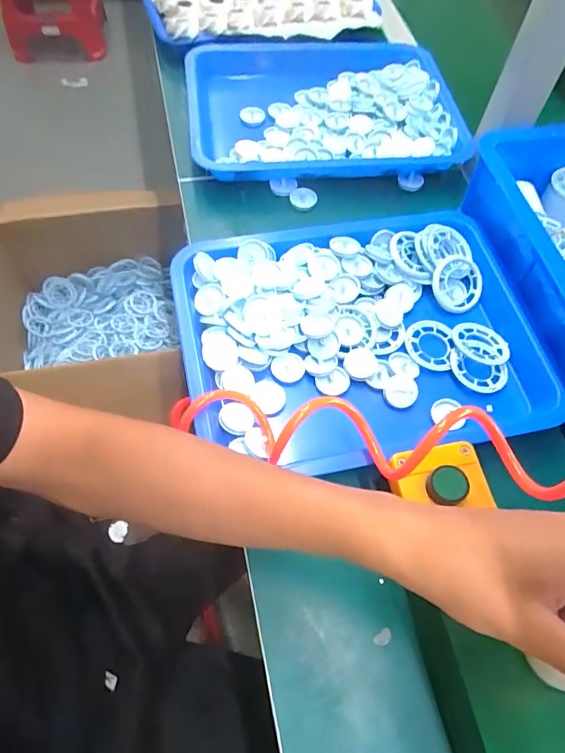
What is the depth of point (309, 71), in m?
0.589
